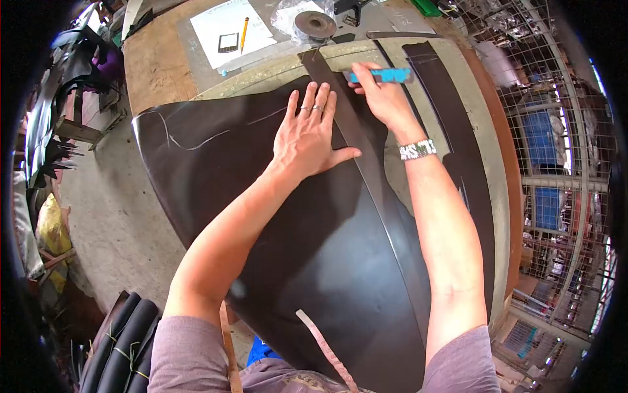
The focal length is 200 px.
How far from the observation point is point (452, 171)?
3.064 feet

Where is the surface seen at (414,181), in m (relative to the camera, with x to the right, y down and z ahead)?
(0.136, -0.032, 0.255)

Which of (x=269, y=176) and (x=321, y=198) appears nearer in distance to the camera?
(x=269, y=176)

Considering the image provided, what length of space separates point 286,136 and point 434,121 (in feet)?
1.252

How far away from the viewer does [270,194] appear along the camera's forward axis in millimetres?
272

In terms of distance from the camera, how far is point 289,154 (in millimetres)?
299

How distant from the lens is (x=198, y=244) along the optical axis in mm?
221

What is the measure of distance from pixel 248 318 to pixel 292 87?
47.2 centimetres

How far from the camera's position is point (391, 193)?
40.1 centimetres

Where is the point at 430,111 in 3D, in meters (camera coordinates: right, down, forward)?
(0.290, -0.235, 0.414)

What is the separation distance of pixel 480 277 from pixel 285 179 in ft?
0.996

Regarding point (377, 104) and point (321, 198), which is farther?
point (321, 198)

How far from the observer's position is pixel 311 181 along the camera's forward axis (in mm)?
359

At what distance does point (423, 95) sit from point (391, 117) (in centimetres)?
25.9

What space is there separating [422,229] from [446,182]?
0.239 feet

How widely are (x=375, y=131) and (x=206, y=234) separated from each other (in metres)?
0.355

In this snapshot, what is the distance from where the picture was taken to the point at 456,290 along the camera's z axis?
0.613ft

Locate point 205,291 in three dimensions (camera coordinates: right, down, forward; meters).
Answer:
(-0.136, 0.106, 0.202)

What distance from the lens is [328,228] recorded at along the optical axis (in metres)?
0.384

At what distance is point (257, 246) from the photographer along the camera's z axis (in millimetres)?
362
